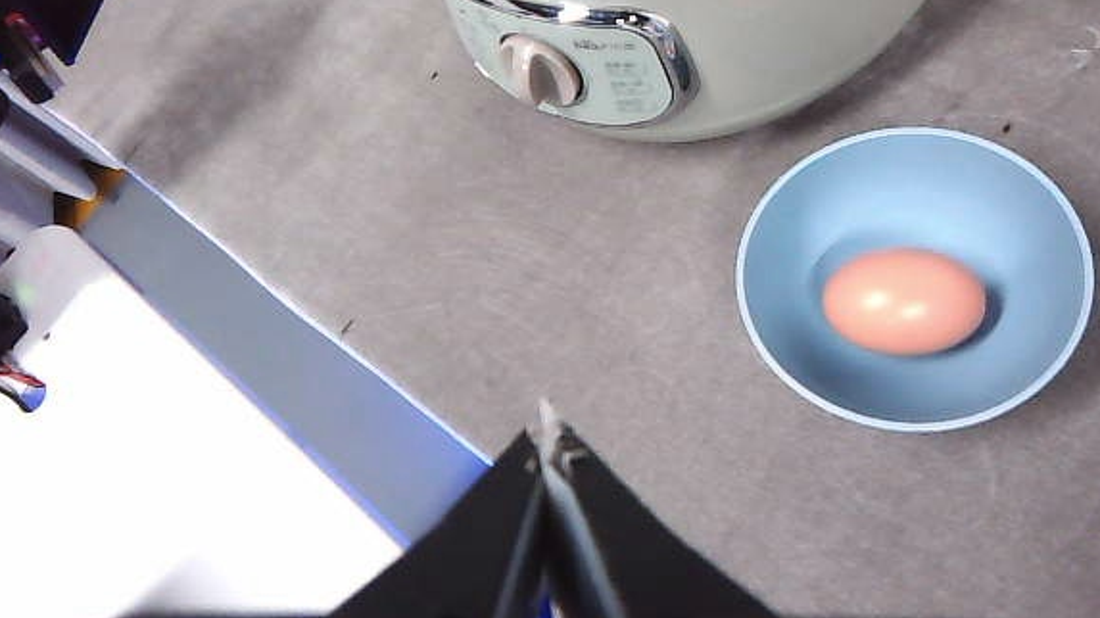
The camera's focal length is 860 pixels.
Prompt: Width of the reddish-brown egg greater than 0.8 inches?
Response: Yes.

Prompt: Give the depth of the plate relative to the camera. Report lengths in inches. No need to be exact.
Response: 14 inches.

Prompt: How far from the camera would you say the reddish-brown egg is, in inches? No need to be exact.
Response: 13 inches.

